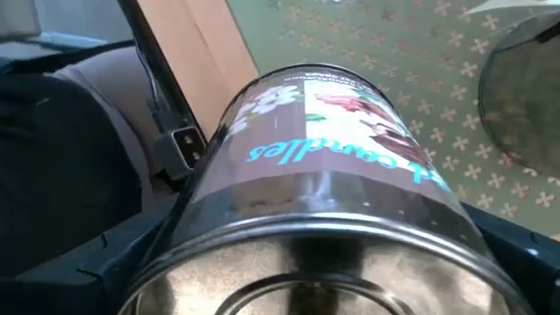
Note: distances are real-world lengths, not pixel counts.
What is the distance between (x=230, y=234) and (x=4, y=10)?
26.68 inches

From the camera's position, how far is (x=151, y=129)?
23.99 inches

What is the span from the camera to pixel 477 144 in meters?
0.160

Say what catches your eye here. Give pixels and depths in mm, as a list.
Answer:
- silvery tin holder [325, 138]: 76 mm

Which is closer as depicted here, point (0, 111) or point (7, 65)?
point (0, 111)

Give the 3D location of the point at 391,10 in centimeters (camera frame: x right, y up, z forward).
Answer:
(5.4, 7.2, 15.8)

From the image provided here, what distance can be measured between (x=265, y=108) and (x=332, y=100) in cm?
1.9

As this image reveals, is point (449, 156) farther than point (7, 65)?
No

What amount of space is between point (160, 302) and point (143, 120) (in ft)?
1.957

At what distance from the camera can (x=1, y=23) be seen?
522mm

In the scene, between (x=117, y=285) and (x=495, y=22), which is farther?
(x=495, y=22)

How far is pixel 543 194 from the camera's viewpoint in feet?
0.524

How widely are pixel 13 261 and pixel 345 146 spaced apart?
49.7cm

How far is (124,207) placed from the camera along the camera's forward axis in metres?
0.532

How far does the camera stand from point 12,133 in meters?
0.466

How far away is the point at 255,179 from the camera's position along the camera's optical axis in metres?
0.068

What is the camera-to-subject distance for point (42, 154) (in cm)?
47.5

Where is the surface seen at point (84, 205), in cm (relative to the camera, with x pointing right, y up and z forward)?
(-28.8, -7.0, 48.6)
